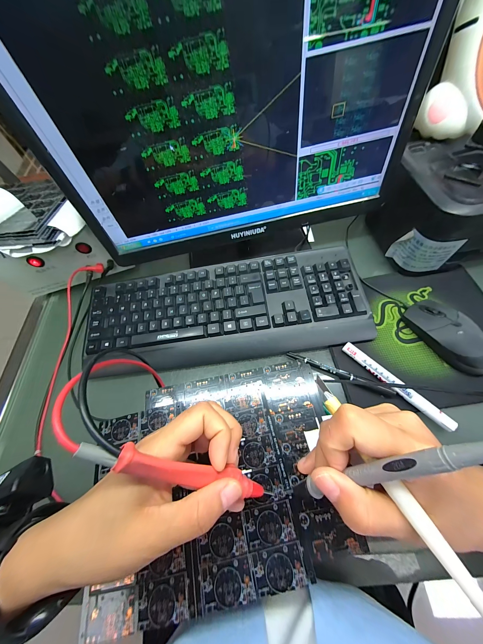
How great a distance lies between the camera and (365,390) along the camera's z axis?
0.957ft

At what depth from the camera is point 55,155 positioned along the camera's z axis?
0.243 meters

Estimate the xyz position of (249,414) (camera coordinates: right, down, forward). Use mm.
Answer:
(8, 88, 208)

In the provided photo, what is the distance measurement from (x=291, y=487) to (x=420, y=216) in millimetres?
374

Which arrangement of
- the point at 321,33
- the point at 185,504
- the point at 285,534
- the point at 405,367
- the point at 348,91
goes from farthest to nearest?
the point at 405,367 > the point at 348,91 > the point at 321,33 > the point at 285,534 > the point at 185,504

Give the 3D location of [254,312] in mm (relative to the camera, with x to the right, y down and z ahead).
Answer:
(19, -14, 328)

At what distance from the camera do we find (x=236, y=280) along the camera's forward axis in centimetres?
35.1

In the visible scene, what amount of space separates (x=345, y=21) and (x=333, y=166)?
118 millimetres

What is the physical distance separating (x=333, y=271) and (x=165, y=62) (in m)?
0.300

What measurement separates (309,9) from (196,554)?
1.497 ft

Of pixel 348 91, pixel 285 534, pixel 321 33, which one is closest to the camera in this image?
pixel 285 534

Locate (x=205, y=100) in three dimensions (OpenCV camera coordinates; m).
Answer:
(-0.037, -0.230, 0.226)

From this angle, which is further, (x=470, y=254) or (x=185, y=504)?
(x=470, y=254)

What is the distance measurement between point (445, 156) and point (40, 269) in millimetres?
642

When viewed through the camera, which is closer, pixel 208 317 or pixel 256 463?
pixel 256 463

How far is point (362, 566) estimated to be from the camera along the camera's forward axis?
225 millimetres

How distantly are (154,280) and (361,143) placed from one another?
13.75 inches

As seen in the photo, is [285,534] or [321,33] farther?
[321,33]

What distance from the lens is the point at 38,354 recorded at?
37.7 cm

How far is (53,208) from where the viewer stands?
307 millimetres

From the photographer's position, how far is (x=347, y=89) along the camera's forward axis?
234 mm

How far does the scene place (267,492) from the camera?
17.7cm

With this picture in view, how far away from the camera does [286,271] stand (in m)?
0.347
